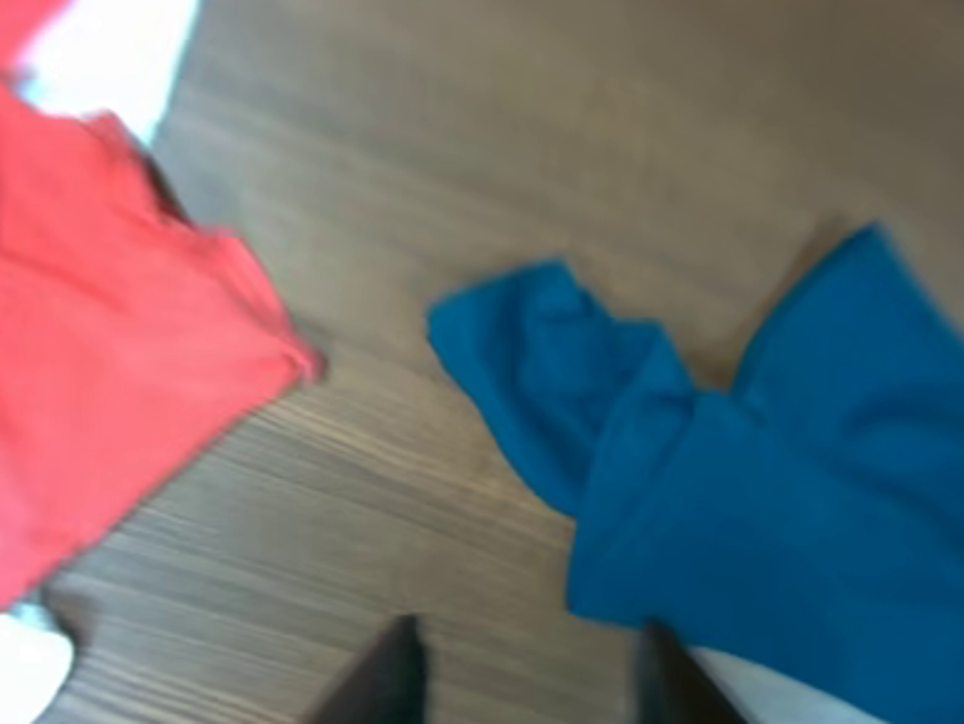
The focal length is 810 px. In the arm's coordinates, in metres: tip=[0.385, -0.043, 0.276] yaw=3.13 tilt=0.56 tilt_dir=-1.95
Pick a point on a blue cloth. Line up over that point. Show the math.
Blue cloth: pixel (900, 526)
Where the gripper would land: (393, 479)
Error right in the picture ≈ 0.255 m
Error up in the picture ≈ -0.024 m
Picture right, in the arm's axes = (cos(yaw), sin(yaw)) = (cos(3.13), sin(3.13)) = (-1.000, 0.012)
Picture up, in the arm's axes = (-sin(yaw), cos(yaw)) = (-0.012, -1.000)
Move = error right × picture right + error up × picture up = 0.255 × (-1.000, 0.012) + (-0.024) × (-0.012, -1.000) = (-0.255, 0.027) m
New position = tip + move = (0.385, -0.043) + (-0.255, 0.027) = (0.130, -0.016) m
Distance to move = √((-0.255)² + 0.027²) = 0.256 m
Lined up to begin with (within 0.02 m)? 0.256 ≥ 0.02, so no
